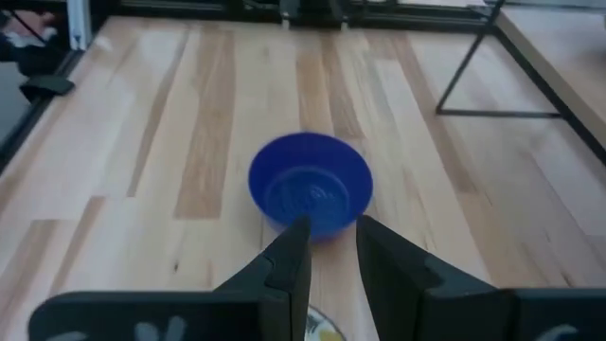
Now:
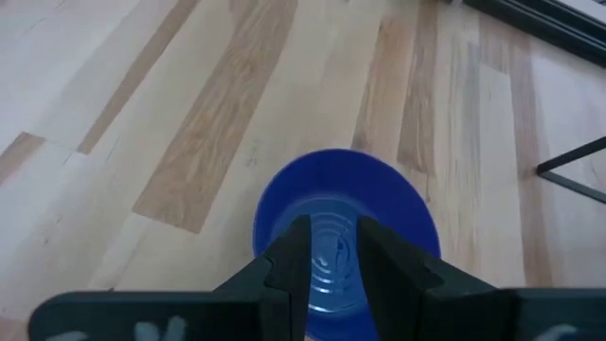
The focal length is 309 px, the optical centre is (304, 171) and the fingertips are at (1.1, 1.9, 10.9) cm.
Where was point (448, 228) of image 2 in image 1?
[384, 166]
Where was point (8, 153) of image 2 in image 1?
[85, 214]
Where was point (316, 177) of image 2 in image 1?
[282, 157]
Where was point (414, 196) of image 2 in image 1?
[354, 154]
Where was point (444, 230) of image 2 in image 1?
[381, 168]
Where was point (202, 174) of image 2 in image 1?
[209, 185]
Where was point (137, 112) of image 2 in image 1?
[155, 163]
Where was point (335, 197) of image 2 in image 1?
[301, 168]
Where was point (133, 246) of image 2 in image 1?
[180, 238]
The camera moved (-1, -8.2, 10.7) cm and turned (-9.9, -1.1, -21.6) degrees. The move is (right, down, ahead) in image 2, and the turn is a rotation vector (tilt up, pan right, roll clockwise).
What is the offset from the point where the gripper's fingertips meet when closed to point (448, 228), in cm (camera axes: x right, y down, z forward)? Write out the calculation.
Match in image 1: (384, 166)
Lens distortion: small
With the camera's turn undone = (384, 166) rotated by (9.9, 1.1, 21.6) degrees = (397, 145)
Disparity in y = 145 - 228 = -83 px
Pixels from centre = 145 - 171 = -26 px
Depth = (focal length * move down - pixels from centre * move ahead) / disparity = (309 * (-8.2) - (-26) * 10.7) / (-83) = (-2533.8 - (-278.2)) / (-83) = -2255.6 / (-83) = 27.2 cm
Right of the camera ≈ 12.8 cm
Down from the camera ≈ 5.0 cm
From the fingertips = (right, down, depth) - fingertips = (12.8, 5.0, 27.2) - (1.1, 1.9, 10.9) = (11.7, 3.1, 16.3) cm
Between the fingers? no
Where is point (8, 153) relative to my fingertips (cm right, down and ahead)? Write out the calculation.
Match in image 1: (85, 214)
Lens distortion: small
With the camera's turn undone = (85, 214) rotated by (9.9, 1.1, 21.6) degrees = (100, 79)
Disparity in x = 100 - 8 = 92 px
Pixels from centre = 100 - 304 = -204 px
Depth = (focal length * move right - pixels from centre * move ahead) / disparity = (309 * (-1) - (-204) * 10.7) / 92 = (-309 - (-2182.8)) / 92 = 1873.8 / 92 = 20.4 cm
Right of the camera ≈ -19.8 cm
Down from the camera ≈ -1.2 cm
From the fingertips = (right, down, depth) - fingertips = (-19.8, -1.2, 20.4) - (1.1, 1.9, 10.9) = (-20.9, -3.1, 9.5) cm
Between the fingers? no
